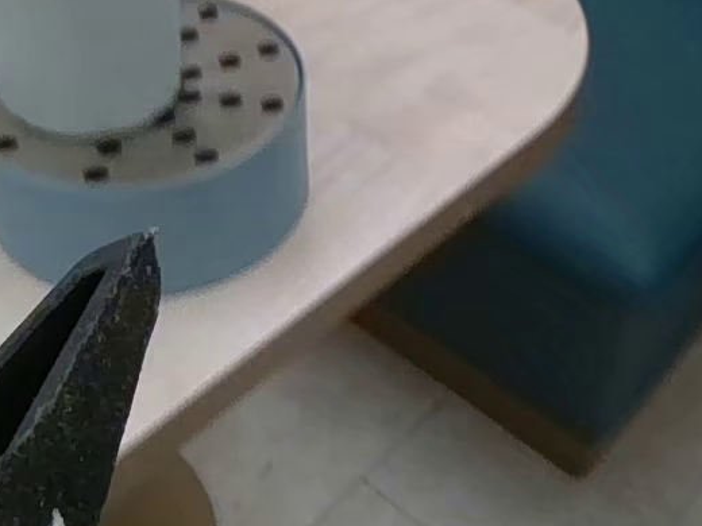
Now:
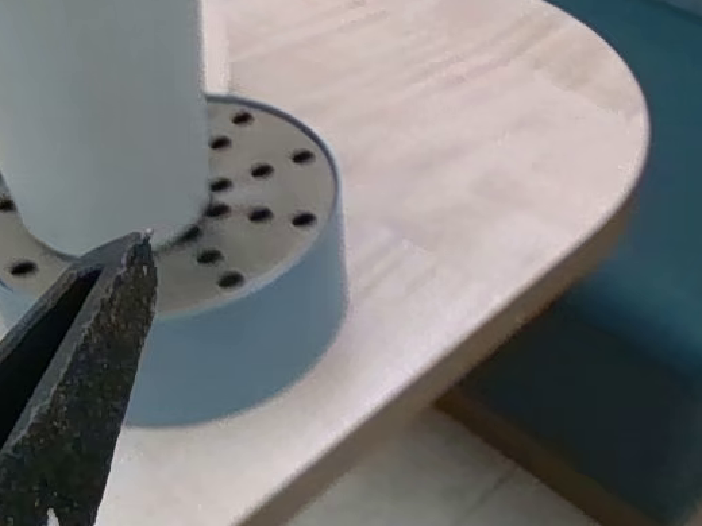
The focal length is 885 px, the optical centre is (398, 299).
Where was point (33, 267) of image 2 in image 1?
[14, 143]
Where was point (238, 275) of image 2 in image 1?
[213, 152]
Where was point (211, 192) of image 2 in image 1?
[183, 80]
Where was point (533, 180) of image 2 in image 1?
[481, 86]
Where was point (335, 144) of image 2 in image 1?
[298, 41]
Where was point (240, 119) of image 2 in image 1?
[208, 13]
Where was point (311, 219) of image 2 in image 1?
[278, 105]
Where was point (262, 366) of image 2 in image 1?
[233, 242]
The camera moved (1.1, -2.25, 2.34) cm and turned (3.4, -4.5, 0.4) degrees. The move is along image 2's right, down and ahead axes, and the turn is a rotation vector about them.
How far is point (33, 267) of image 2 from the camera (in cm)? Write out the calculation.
Match in image 1: (14, 143)
Lens distortion: small
With the camera's turn undone = (14, 143) rotated by (-3.4, 4.5, -0.4) degrees = (96, 203)
Shift in y = 203 - 267 = -64 px
Pixels from centre = 203 - 299 = -96 px
Depth = (focal length * move down - pixels from centre * move ahead) / shift = (885 * (-2.25) - (-96) * 2.34) / (-64) = (-1991.25 - (-224.64)) / (-64) = -1766.61 / (-64) = 27.6 cm
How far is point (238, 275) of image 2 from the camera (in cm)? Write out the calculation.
Match in image 1: (213, 152)
Lens distortion: small
With the camera's turn undone = (213, 152) rotated by (-3.4, 4.5, -0.4) degrees = (285, 208)
Shift in y = 208 - 275 = -67 px
Pixels from centre = 208 - 299 = -91 px
Depth = (focal length * move down - pixels from centre * move ahead) / shift = (885 * (-2.25) - (-91) * 2.34) / (-67) = (-1991.25 - (-212.94)) / (-67) = -1778.31 / (-67) = 26.5 cm
